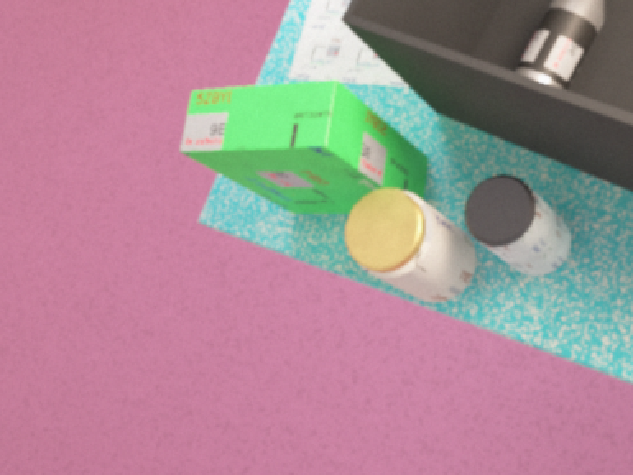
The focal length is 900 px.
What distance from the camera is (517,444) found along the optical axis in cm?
173.1

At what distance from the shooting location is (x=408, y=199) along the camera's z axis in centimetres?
80.8

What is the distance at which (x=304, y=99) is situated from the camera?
808 mm

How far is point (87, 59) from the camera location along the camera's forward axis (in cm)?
266.6

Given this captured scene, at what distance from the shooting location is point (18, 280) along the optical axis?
2556 mm

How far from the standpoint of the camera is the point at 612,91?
879 mm
